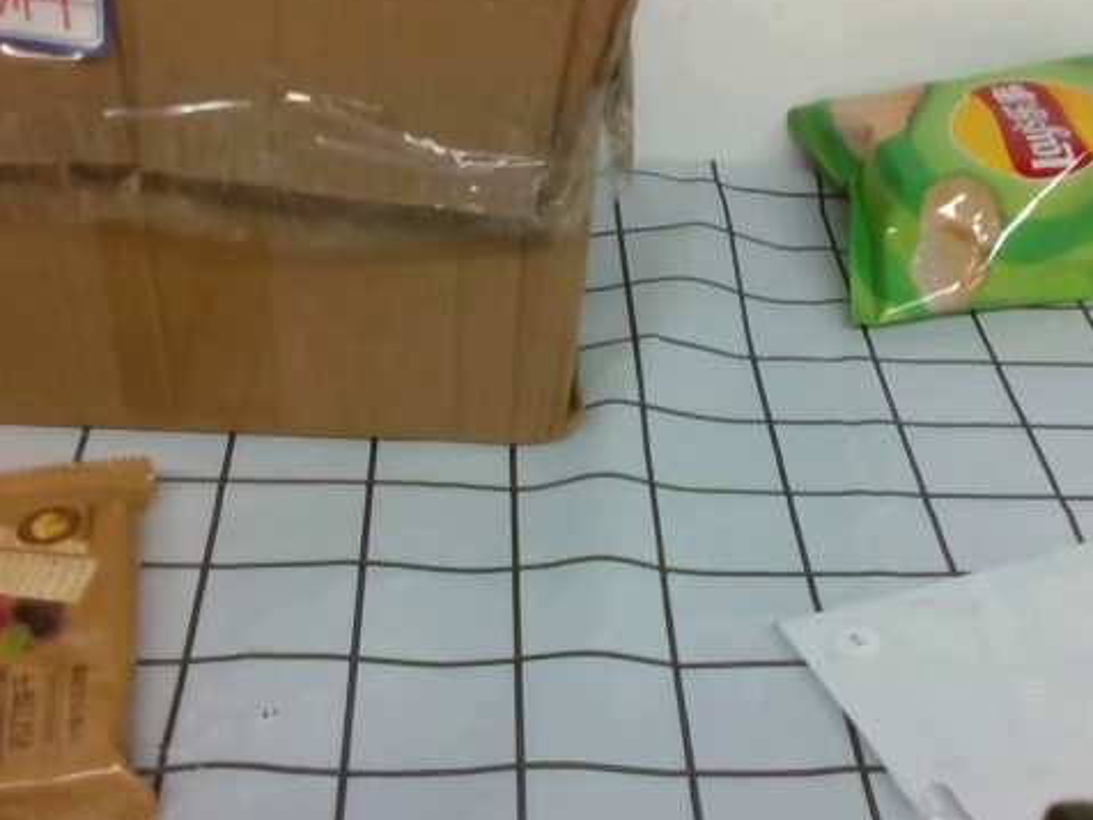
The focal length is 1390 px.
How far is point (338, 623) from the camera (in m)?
0.41
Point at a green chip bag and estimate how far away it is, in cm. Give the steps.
Pixel: (1078, 178)
Edges: (1037, 64), (1079, 300)
Size in the image = sqrt((1079 - 1037)^2 + (300 - 64)^2) = 240 px
Physical size: about 9.9 cm
Distance = focal length * physical size / size in the image = 1390 * 9.9 / 240 = 57.3 cm
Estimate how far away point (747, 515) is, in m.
0.47
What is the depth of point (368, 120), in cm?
38.5
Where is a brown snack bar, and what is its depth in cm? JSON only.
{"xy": [26, 699], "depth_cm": 36.8}
